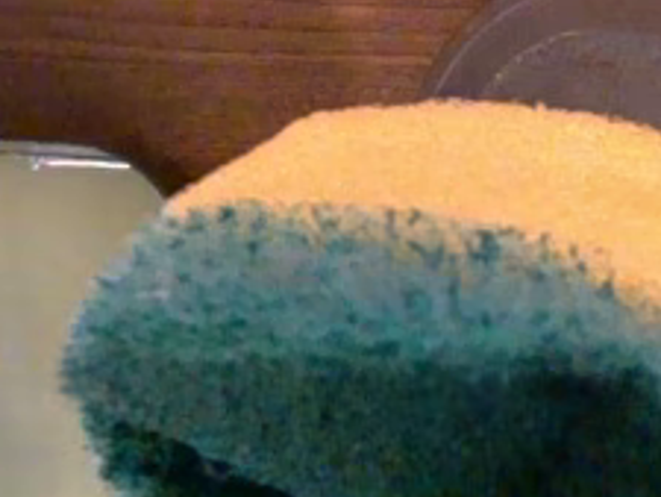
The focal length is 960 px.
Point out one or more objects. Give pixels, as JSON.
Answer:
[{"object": "folded sponge", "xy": [586, 483]}]

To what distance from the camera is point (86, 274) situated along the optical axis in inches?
11.06

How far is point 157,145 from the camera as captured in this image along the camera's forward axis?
0.273 meters

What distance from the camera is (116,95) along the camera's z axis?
27.3 centimetres

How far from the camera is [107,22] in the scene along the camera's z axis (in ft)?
0.884

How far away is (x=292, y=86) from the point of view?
0.860 ft

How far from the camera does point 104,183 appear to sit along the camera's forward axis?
0.274 metres

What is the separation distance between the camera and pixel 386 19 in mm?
254

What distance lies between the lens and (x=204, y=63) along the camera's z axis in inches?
10.47

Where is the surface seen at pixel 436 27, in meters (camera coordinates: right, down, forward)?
(0.028, -0.056, 0.251)
